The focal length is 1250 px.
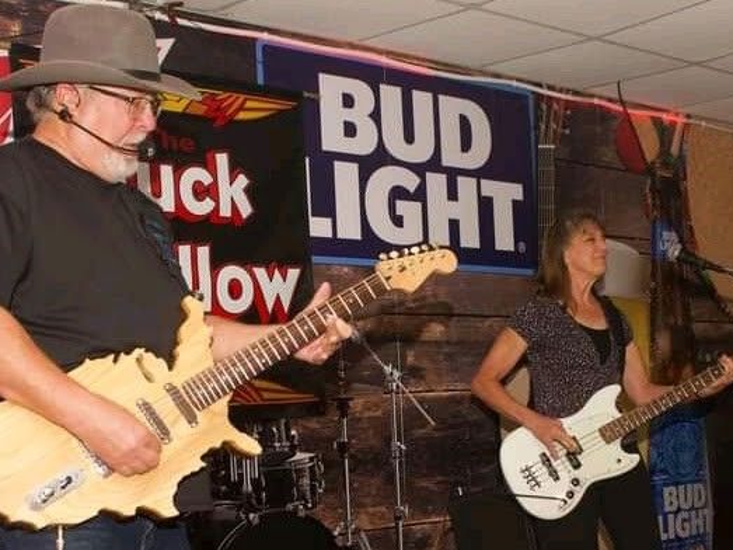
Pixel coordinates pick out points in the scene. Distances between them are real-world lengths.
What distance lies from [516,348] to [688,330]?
7.22 feet

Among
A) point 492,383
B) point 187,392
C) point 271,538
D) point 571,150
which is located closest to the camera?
point 187,392

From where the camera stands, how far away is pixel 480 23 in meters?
5.03

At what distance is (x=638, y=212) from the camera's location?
260 inches

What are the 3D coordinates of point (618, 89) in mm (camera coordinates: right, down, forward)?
(1272, -937, 6309)

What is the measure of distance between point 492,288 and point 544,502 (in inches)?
55.6

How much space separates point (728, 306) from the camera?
7055 millimetres

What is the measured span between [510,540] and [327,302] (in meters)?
2.25

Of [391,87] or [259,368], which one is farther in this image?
[391,87]

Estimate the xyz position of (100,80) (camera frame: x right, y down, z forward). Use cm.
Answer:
(-56, -41, 260)

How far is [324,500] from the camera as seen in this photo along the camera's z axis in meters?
4.93

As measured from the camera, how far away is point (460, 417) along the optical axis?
5.61m

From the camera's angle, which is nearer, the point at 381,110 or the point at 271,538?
the point at 271,538

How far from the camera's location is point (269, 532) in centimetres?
414

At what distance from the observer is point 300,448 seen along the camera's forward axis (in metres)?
4.85

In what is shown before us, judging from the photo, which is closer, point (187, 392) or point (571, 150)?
point (187, 392)

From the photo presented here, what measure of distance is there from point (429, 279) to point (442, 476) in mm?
867

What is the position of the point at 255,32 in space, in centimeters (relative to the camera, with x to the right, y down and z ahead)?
(-44, -95, 491)

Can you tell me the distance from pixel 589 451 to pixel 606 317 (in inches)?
21.0

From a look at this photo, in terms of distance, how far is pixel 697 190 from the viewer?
22.7 ft

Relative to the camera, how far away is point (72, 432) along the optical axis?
2.35 metres

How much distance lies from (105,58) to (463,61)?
124 inches

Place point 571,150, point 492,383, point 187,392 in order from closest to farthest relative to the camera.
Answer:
point 187,392, point 492,383, point 571,150
